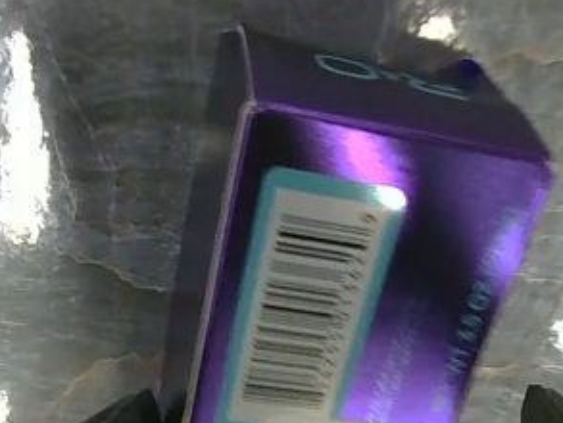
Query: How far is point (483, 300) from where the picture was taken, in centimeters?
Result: 11.4 cm
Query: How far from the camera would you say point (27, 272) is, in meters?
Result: 0.155 m
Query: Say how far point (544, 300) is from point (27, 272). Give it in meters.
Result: 0.112 m
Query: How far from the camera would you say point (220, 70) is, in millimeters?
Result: 134 mm
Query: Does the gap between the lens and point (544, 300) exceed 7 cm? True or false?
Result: true
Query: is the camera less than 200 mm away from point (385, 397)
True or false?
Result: true
